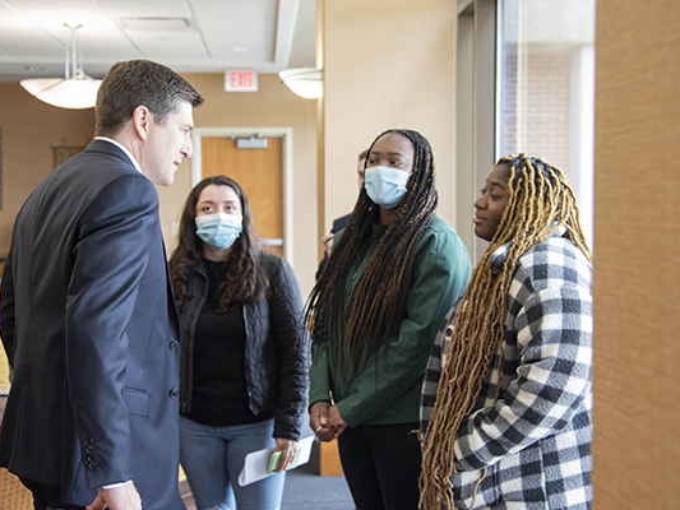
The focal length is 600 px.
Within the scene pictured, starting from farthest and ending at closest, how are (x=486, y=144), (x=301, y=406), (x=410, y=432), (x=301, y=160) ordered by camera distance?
(x=301, y=160)
(x=486, y=144)
(x=301, y=406)
(x=410, y=432)

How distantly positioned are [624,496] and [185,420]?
5.25 feet

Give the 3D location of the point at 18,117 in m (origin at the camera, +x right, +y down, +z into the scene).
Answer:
(-3.97, -1.69, 7.27)

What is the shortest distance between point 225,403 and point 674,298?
62.9 inches

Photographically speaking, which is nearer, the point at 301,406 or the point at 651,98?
the point at 651,98

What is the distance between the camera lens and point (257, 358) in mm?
1865

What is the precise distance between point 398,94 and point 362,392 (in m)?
2.00

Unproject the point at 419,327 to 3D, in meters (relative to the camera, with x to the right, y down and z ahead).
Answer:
(0.21, 0.19, 1.55)

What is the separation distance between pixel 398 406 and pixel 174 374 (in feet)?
2.05

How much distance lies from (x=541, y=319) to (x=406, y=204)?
0.66 meters

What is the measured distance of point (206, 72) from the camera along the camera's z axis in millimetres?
6743

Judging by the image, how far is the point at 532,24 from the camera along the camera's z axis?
7.98 ft

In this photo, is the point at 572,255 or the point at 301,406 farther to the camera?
the point at 301,406

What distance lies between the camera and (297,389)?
1.89 metres

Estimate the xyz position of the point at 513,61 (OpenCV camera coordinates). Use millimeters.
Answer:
(770, -859, 2659)

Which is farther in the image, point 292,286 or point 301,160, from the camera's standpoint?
point 301,160

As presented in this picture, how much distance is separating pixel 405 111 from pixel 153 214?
221 centimetres

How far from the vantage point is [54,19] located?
495 centimetres

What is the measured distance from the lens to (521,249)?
121cm

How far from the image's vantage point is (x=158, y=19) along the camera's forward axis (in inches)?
195

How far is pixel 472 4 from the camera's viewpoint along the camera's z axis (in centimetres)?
293

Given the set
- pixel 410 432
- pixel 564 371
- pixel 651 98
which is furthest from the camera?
pixel 410 432

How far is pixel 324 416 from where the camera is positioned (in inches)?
65.4
